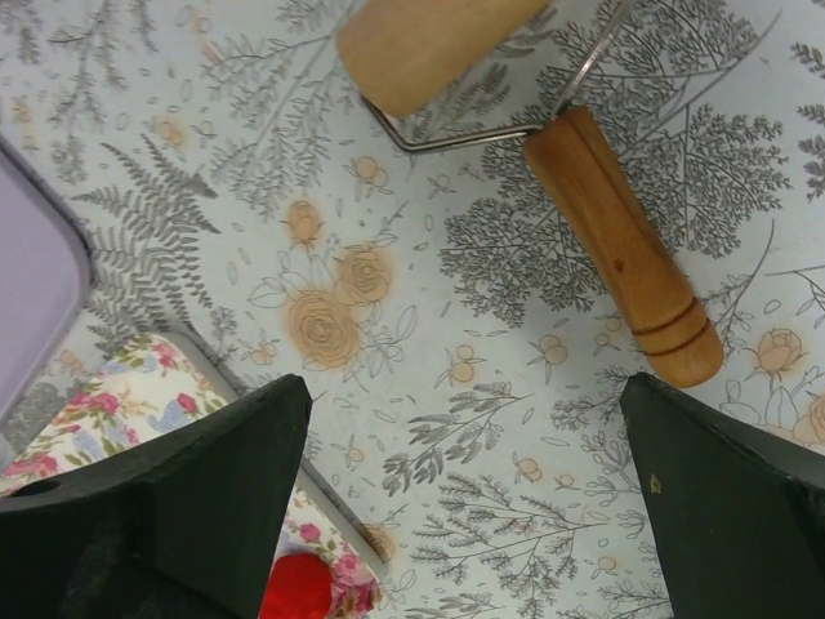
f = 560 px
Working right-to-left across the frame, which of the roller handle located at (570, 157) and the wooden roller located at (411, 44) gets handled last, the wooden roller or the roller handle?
the wooden roller
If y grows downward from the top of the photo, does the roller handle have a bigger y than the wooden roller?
yes
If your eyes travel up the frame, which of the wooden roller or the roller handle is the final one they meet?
the wooden roller
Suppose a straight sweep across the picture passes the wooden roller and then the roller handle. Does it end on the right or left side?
right
